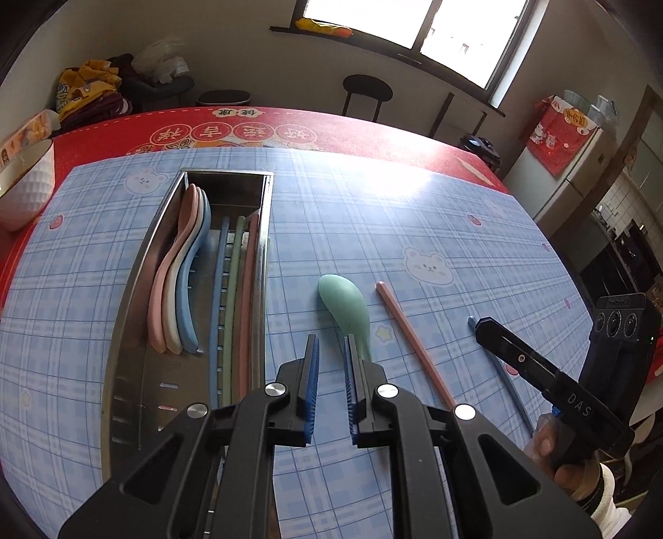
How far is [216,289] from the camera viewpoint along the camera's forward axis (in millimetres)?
186

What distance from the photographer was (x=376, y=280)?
23.9cm

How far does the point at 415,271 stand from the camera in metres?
0.260

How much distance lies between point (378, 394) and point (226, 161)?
328mm

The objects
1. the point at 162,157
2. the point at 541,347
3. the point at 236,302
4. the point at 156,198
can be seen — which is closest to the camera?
the point at 236,302

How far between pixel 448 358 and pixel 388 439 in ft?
0.552

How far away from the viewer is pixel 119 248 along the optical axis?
0.594 feet

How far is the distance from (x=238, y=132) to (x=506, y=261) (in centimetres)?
48.3

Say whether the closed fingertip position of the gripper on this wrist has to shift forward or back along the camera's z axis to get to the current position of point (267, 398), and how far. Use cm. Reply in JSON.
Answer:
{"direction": "back", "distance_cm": 5.5}

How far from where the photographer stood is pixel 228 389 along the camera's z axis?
148 millimetres

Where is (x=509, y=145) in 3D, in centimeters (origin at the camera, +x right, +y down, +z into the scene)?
(140.5, -101.3, 142.5)

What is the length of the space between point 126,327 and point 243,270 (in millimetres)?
108

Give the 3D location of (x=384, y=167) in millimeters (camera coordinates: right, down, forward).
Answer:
(91, -180, 389)

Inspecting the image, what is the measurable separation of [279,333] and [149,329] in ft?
0.320

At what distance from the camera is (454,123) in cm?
127.0

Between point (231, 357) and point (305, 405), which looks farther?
point (231, 357)

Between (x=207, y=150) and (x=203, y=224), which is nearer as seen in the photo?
(x=203, y=224)

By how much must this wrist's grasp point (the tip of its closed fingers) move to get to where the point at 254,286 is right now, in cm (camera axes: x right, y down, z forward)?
(-4.7, -2.8, 2.7)

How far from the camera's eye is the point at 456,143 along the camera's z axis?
1396mm

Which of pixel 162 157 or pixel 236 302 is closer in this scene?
pixel 236 302

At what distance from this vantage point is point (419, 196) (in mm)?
362

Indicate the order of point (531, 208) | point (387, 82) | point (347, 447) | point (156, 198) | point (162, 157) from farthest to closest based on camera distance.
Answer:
point (531, 208)
point (387, 82)
point (162, 157)
point (156, 198)
point (347, 447)

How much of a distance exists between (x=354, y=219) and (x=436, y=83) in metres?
1.389

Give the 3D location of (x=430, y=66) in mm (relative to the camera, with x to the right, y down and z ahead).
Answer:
(566, -1170, 982)

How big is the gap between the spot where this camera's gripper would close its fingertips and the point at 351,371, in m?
0.036

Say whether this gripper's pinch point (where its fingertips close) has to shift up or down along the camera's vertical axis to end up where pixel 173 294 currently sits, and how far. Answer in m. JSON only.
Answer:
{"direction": "up", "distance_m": 0.022}

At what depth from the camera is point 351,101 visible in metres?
1.048
